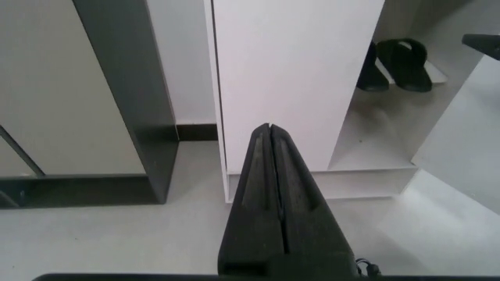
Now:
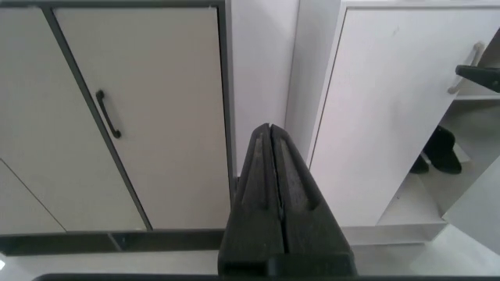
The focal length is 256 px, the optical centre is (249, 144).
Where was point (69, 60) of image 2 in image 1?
out of view
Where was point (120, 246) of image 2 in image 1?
[16, 201]
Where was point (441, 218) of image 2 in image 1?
[410, 162]
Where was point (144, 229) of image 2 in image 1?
[33, 174]
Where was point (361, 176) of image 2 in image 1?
[293, 86]
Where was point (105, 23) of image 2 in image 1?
out of view
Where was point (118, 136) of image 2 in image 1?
out of view
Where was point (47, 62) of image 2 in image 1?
out of view
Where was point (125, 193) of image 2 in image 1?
out of view
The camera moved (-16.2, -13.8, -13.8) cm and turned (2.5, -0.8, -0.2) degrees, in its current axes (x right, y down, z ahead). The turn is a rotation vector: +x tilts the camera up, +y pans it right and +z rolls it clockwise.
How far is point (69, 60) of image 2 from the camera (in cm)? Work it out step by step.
In image 1: out of view, so can't triangulate
Estimated depth ~ 35.7 cm
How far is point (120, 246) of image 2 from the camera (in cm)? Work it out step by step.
In image 1: (16, 201)
Lens distortion: small
Without the rotation = (16, 201) rotated by (-2.5, 0.8, 0.2) degrees = (20, 211)
Parallax in x = 20 - 120 = -100 px
Pixels from centre = 20 - 249 = -229 px
Depth = (focal length * move right - pixels from centre * move ahead) / parallax = (256 * (-16.2) - (-229) * (-13.8)) / (-100) = (-4147.2 - 3160.2) / (-100) = -7307.4 / (-100) = 73.1 cm
